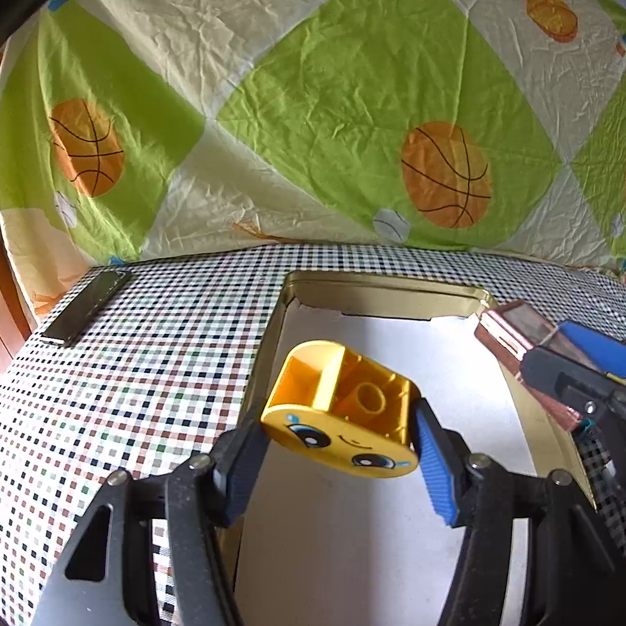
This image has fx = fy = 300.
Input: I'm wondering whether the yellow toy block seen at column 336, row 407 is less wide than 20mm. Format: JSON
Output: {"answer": false}
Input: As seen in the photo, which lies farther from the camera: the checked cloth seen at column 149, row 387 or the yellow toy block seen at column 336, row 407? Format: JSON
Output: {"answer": "checked cloth"}
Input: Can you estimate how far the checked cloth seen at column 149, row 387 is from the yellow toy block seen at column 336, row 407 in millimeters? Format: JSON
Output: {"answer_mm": 197}
